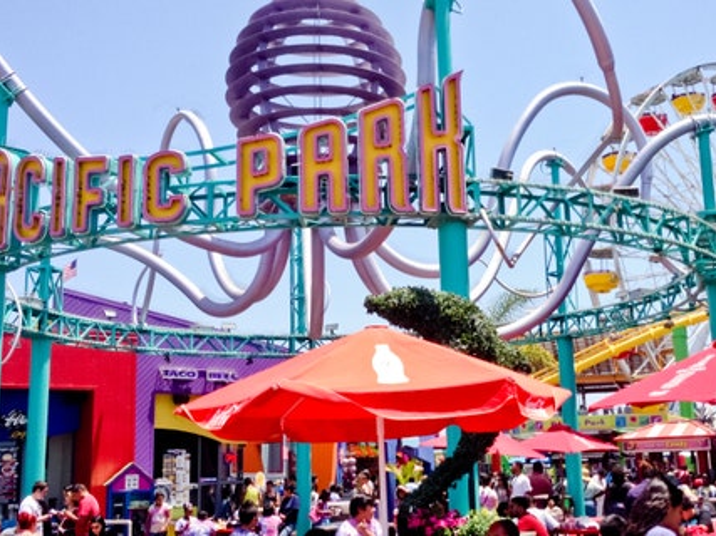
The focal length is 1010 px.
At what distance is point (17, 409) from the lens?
29764mm

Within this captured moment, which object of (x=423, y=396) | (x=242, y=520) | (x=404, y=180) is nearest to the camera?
(x=423, y=396)

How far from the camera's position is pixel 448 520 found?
11970 mm

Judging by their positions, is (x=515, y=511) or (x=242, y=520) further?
(x=515, y=511)

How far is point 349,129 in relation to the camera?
17.7 metres

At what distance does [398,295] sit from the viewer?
14.2 meters

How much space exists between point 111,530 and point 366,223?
11114 millimetres

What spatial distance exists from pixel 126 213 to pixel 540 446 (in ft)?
29.0

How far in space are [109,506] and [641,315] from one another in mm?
16206

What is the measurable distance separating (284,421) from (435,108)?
28.7 ft

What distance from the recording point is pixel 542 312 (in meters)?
23.0

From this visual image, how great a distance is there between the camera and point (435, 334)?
1417 centimetres

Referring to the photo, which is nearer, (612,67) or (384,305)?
(384,305)

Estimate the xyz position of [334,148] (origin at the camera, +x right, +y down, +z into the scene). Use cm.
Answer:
(-38, -194, 1636)

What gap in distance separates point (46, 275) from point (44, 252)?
20.8 feet

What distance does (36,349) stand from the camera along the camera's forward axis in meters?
25.3

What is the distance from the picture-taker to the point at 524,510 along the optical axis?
12860mm

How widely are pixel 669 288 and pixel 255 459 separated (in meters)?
18.5

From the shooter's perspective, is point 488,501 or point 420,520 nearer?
point 420,520

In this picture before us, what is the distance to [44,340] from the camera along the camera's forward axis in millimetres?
25231

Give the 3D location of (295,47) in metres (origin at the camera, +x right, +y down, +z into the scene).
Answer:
(-1.41, -5.04, 23.14)

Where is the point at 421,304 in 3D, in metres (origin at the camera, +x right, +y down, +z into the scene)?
(0.90, 0.51, 14.17)

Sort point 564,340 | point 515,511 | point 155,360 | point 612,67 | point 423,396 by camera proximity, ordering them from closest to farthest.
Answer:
point 423,396 < point 515,511 < point 612,67 < point 564,340 < point 155,360
